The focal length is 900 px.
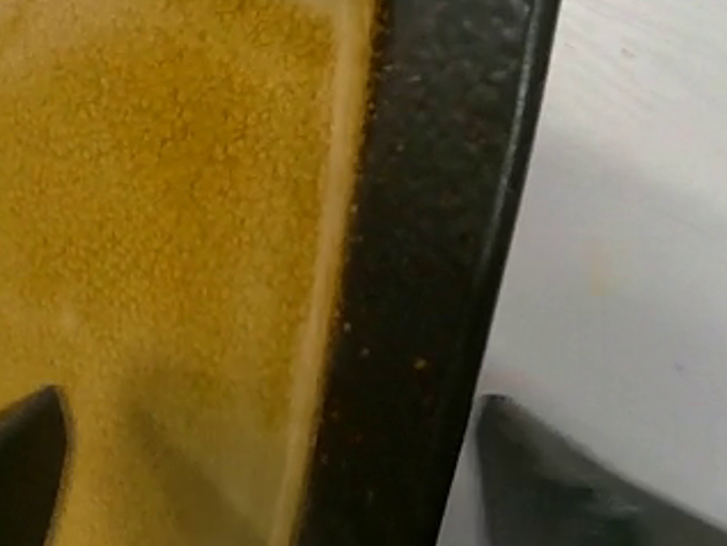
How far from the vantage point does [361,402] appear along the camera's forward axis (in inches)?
4.76

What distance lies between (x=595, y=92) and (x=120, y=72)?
0.152m

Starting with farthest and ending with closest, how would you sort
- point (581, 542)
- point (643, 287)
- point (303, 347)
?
point (643, 287) → point (303, 347) → point (581, 542)

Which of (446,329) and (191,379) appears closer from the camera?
(446,329)

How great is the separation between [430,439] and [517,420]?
2.2 cm

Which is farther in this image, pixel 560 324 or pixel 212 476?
pixel 560 324

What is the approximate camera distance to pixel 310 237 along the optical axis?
0.414 ft

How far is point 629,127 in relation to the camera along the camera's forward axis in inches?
9.79

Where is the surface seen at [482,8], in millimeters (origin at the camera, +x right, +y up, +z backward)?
(14, 30, -106)

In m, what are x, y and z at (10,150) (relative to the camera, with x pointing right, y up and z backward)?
(-0.065, 0.023, -0.163)

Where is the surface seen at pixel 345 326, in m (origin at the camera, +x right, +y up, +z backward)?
(-0.003, -0.007, -0.122)

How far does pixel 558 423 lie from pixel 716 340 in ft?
0.155

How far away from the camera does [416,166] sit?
0.369 ft

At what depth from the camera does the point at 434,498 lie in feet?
0.387

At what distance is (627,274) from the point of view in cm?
24.4

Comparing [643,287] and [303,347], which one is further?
[643,287]

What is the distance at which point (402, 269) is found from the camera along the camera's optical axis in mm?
115

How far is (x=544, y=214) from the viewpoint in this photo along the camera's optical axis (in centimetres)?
26.0

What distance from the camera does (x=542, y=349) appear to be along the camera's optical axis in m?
0.256

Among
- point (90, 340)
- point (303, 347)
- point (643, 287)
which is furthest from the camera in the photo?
point (643, 287)

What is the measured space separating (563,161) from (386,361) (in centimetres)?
15.7

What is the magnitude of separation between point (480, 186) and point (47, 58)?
8.7 centimetres

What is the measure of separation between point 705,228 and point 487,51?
0.147m
